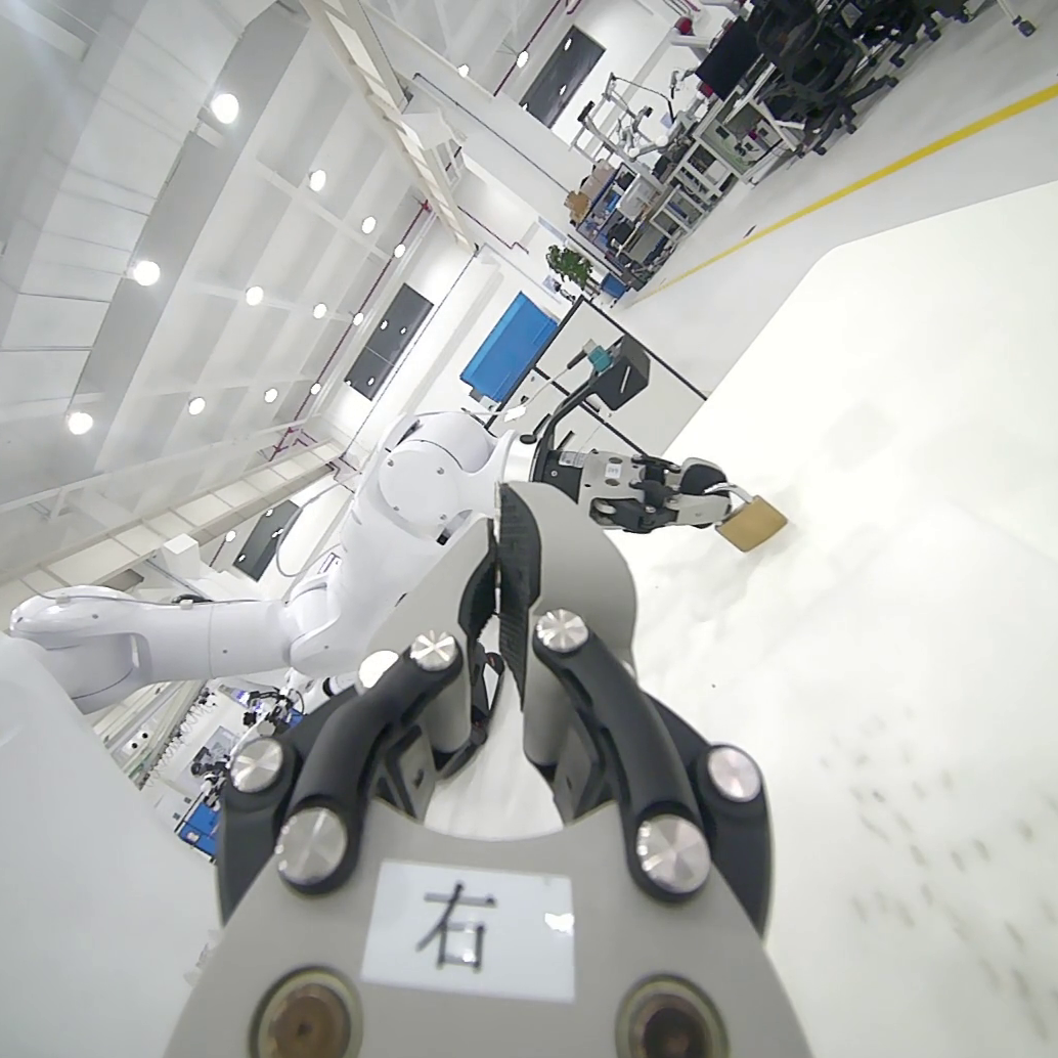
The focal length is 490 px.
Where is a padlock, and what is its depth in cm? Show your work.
Location: (752, 523)
Edge pixels: (723, 535), (755, 496)
Apparent span = √((755 − 723)² + (535 − 496)²) = 50 px
Real span ≈ 3.9 cm
Distance from the camera = focal length × real span / apparent span = 490 × 3.9 / 50 = 38.2 cm
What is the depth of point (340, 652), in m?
0.527
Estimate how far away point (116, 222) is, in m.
2.948
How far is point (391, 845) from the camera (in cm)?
5.8
